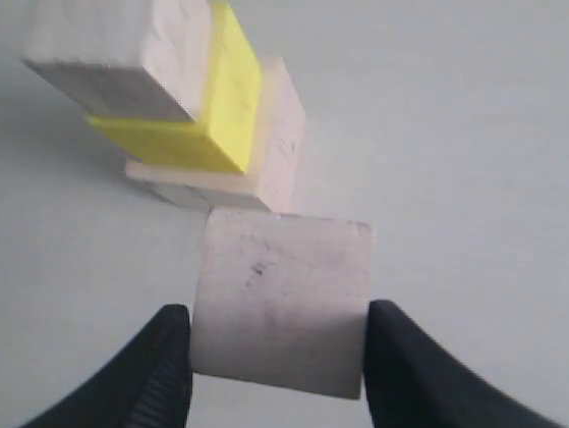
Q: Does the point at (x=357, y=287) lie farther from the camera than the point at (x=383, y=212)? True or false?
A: False.
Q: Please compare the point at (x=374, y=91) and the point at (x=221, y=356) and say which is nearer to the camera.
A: The point at (x=221, y=356).
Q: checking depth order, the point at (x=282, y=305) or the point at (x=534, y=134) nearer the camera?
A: The point at (x=282, y=305).
